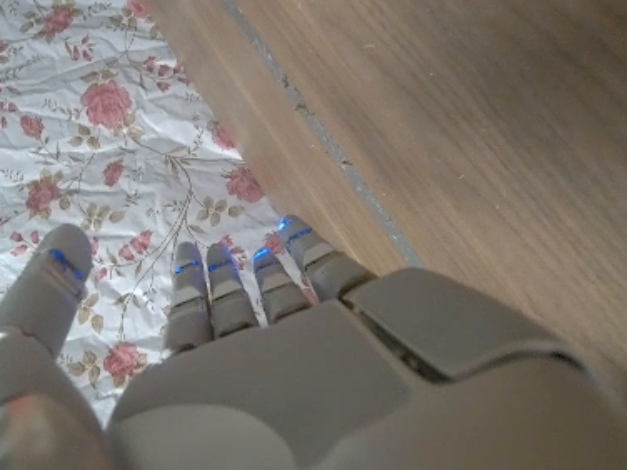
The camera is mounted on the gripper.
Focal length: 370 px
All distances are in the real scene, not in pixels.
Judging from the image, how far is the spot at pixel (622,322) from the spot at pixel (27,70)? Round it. approximately 78 cm
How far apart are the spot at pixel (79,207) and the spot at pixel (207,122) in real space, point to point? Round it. approximately 24 cm
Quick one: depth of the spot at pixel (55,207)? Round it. approximately 50 cm
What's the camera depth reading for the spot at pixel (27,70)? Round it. approximately 56 cm
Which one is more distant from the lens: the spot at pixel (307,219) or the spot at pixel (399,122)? the spot at pixel (307,219)
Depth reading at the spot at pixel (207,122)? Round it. approximately 58 cm
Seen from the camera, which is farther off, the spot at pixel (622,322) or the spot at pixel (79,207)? the spot at pixel (79,207)
